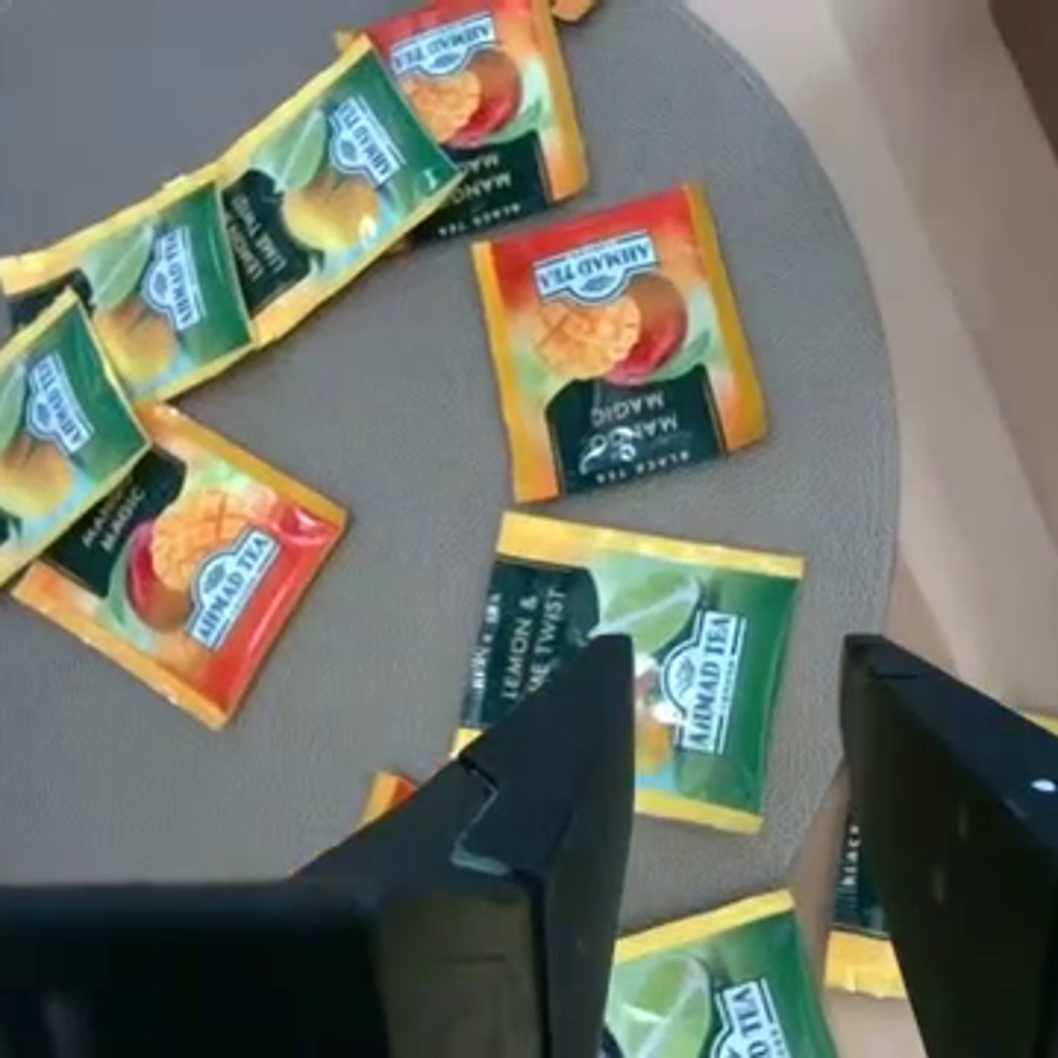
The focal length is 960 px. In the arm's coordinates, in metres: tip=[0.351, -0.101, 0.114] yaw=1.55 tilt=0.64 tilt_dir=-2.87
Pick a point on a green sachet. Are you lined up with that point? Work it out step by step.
Green sachet: pixel (715, 683)
Spot straight below the gripper: (819, 733)
Error right in the picture ≈ -0.022 m
Error up in the picture ≈ 0.011 m
Picture right, in the arm's axes = (cos(yaw), sin(yaw)) = (cos(1.55), sin(1.55)) = (0.021, 1.000)
Picture up, in the arm's axes = (-sin(yaw), cos(yaw)) = (-1.000, 0.021)
Move = error right * picture right + error up * picture up = -0.022 * (0.021, 1.000) + 0.011 * (-1.000, 0.021) = (-0.011, -0.022) m
Target = tip + move = (0.351, -0.101) + (-0.011, -0.022) = (0.340, -0.123) m
Length of the move = sqrt((-0.011)^2 + (-0.022)^2) = 0.025 m
Lined up (within 0.02 m)? 0.025 >= 0.02, so no
